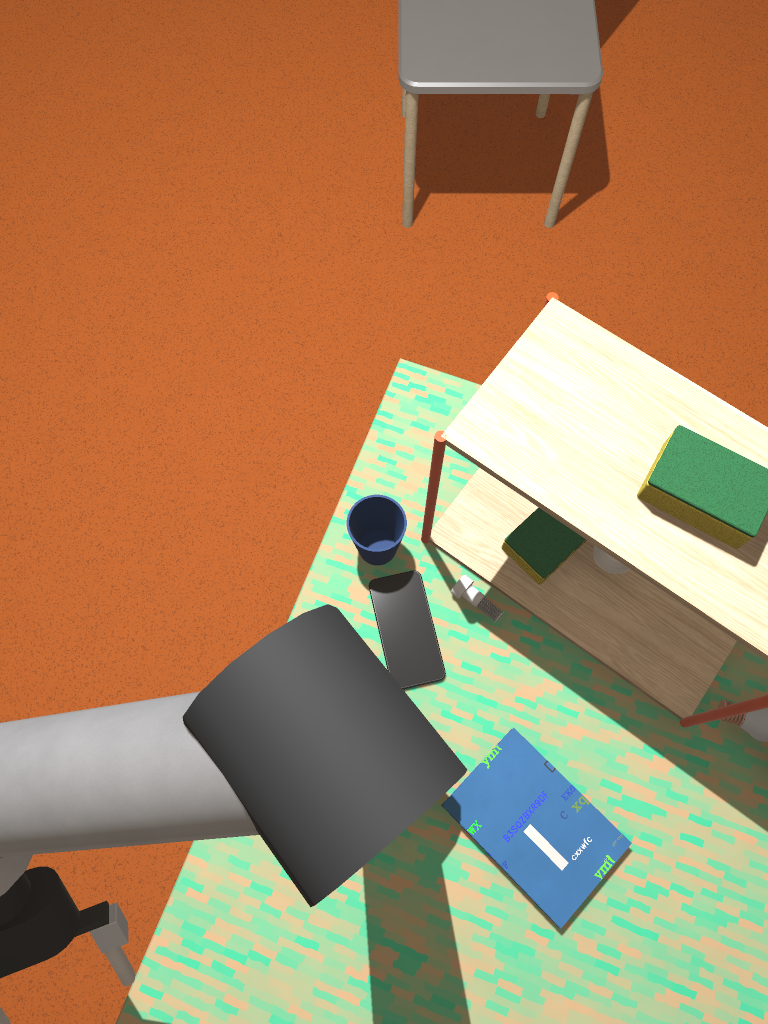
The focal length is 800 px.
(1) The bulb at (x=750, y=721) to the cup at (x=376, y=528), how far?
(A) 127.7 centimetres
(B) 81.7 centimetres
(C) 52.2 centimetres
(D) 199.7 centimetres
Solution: (C)
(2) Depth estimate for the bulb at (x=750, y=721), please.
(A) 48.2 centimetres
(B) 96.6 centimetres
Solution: (B)
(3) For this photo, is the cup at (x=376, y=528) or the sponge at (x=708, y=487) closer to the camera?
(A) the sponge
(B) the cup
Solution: (A)
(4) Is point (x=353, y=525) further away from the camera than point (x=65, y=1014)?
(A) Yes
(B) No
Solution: (B)
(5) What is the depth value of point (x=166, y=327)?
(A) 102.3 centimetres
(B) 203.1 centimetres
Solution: (B)
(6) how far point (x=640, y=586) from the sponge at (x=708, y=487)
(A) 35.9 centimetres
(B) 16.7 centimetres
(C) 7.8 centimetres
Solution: (A)
